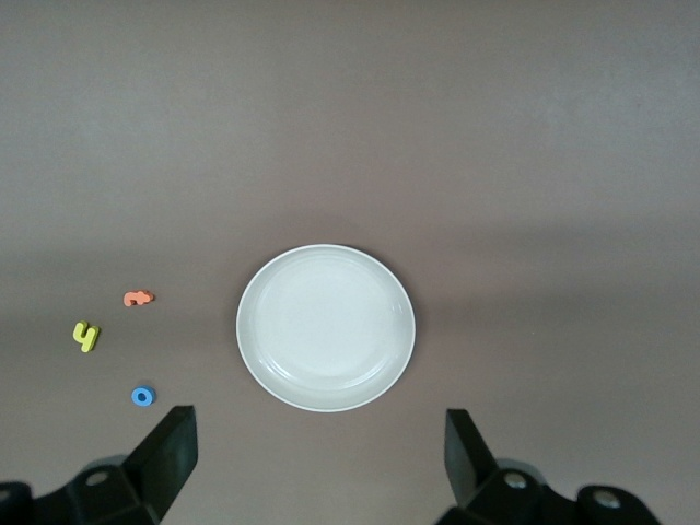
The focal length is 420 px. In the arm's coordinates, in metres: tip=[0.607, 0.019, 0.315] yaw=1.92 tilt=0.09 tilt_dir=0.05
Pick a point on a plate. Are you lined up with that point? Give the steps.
Plate: pixel (326, 322)
Going straight down, the gripper lands at: (347, 262)
Error right in the image ≈ -0.025 m
Error up in the image ≈ -0.072 m
Image right, in the arm's axes = (cos(yaw), sin(yaw)) = (cos(1.92), sin(1.92)) = (-0.342, 0.940)
Image up, in the arm's axes = (-sin(yaw), cos(yaw)) = (-0.940, -0.342)
Move = error right · image right + error up · image up = -0.025 · (-0.342, 0.940) + (-0.072) · (-0.940, -0.342) = (0.076, 0.001) m
Target = tip + move = (0.607, 0.019) + (0.076, 0.001) = (0.683, 0.020) m
Length of the move = √(0.076² + 0.001²) = 0.076 m
Lined up (within 0.02 m)? 0.076 ≥ 0.02, so no
